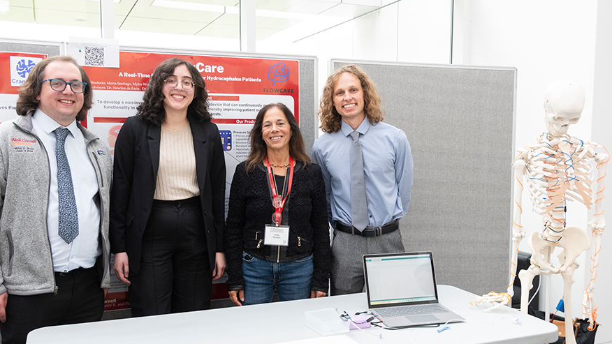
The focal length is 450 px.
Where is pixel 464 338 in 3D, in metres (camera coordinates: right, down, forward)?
(0.56, 0.59, 1.62)

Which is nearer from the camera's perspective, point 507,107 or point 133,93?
point 133,93

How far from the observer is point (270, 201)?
2.16 meters

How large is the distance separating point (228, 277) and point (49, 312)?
2.53 feet

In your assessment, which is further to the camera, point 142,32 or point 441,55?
point 441,55

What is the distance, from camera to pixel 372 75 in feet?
9.20

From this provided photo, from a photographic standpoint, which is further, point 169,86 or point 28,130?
point 169,86

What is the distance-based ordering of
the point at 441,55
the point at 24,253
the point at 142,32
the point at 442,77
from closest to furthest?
1. the point at 24,253
2. the point at 442,77
3. the point at 142,32
4. the point at 441,55

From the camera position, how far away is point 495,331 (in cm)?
168

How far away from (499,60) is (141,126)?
3320 mm

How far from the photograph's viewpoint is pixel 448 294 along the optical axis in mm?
2136

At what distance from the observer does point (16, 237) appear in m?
1.75

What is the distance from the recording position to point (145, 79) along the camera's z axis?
2.45m

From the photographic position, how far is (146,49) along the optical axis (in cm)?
244

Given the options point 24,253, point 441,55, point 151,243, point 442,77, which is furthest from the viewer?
point 441,55

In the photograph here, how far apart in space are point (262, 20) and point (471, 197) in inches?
90.6

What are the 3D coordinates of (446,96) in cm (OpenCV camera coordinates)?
(91, -49, 296)

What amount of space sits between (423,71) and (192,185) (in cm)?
165

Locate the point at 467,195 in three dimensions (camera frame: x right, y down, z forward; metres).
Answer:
(1.06, 0.15, 3.02)

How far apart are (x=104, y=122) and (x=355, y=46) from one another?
308 cm

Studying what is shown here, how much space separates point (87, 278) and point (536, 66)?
3599 millimetres

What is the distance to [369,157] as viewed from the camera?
2355mm

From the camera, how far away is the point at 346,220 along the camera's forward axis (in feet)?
7.63
